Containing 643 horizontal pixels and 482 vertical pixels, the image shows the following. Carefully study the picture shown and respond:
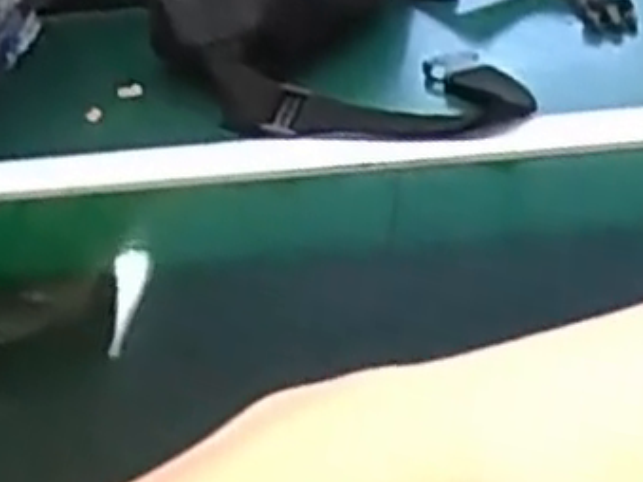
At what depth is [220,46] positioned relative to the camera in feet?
2.752

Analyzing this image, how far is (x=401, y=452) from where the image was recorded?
243 mm

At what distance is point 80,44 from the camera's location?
41.31 inches

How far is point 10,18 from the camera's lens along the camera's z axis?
40.66 inches

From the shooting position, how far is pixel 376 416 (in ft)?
0.825

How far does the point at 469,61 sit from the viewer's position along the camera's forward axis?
85.5 centimetres

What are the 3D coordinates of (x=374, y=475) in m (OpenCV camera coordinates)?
(0.010, 0.045, 0.239)

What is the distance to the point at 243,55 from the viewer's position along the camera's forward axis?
2.767 feet

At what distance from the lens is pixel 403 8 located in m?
1.041

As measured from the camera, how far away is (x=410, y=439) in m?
0.245
